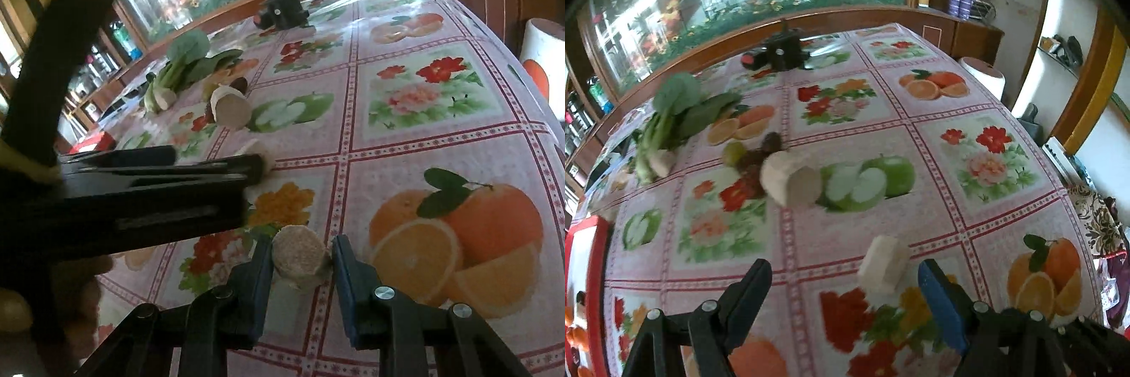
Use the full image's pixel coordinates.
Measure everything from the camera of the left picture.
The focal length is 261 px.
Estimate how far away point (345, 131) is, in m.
0.18
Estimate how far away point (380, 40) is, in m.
0.24
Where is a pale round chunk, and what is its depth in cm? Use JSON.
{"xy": [300, 258], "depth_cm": 10.9}
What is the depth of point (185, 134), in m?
0.27
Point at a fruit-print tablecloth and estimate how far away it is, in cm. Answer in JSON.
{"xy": [450, 114], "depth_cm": 14.5}
